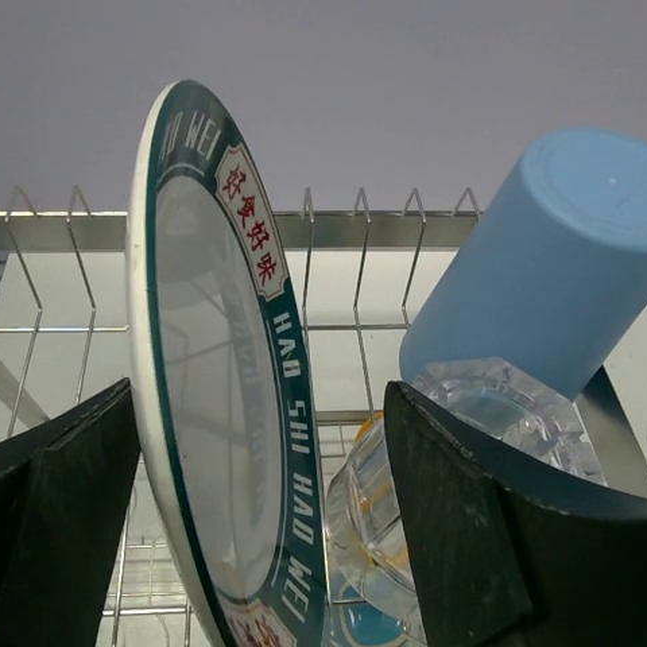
Q1. Which direction, left or right, do you sweep the blue tumbler to get it farther from the gripper, as the camera sees it? Format: JSON
A1. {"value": "right"}

Q2. If the camera had to face the blue tumbler squarely, which way would it rotate, right or left? Format: JSON
A2. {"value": "right"}

